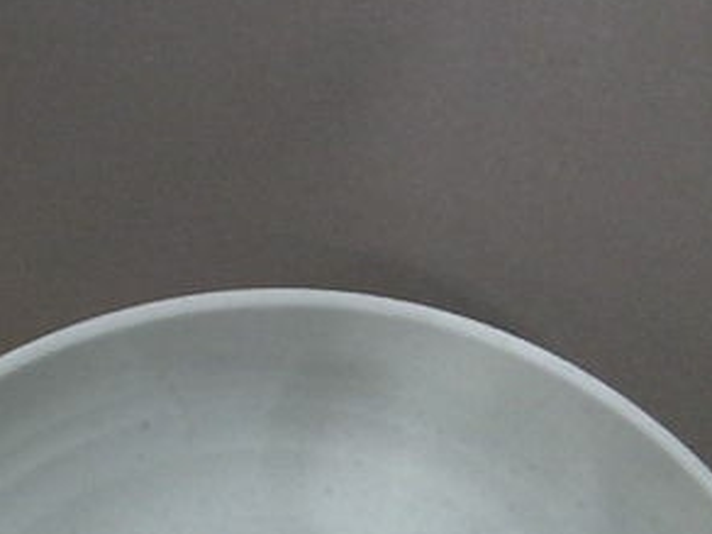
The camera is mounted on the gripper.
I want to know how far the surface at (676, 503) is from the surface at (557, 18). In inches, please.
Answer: Somewhere around 3.7 in.
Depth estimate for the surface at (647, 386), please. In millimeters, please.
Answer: Approximately 225 mm.
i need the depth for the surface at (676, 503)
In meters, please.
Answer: Roughly 0.196 m.
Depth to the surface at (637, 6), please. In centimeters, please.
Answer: Somewhere near 23.1 cm.
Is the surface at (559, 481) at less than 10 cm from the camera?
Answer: Nope
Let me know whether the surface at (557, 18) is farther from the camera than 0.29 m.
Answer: Nope
